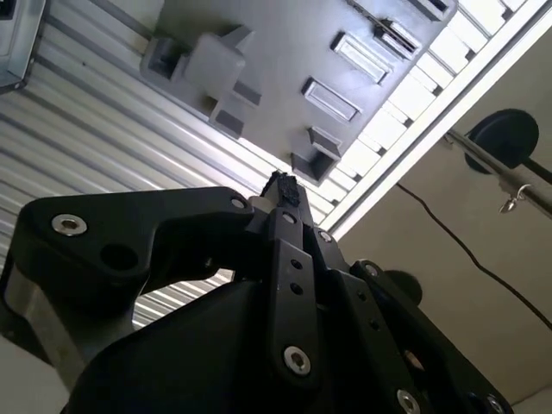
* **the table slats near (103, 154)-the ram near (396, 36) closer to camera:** The ram
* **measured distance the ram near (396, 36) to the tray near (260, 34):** 11.7 centimetres
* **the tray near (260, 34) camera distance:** 30.2 centimetres
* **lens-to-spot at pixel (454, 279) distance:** 154.6 centimetres
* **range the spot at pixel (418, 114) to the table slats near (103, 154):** 33.6 centimetres
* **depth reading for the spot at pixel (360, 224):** 135.4 centimetres
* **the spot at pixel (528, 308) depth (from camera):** 165.1 centimetres
